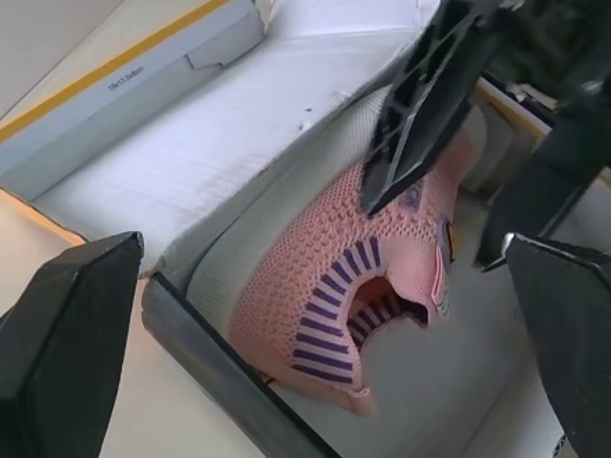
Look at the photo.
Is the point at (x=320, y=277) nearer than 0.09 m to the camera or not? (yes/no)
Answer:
No.
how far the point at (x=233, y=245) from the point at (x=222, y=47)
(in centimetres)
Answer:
Approx. 13.7 cm.
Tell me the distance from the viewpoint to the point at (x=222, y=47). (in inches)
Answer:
Approx. 11.2 in.
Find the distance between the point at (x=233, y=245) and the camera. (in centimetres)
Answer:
Approx. 19.5 cm.
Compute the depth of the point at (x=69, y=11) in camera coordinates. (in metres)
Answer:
Approx. 0.304 m.
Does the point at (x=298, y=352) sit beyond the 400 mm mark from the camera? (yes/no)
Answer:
No.
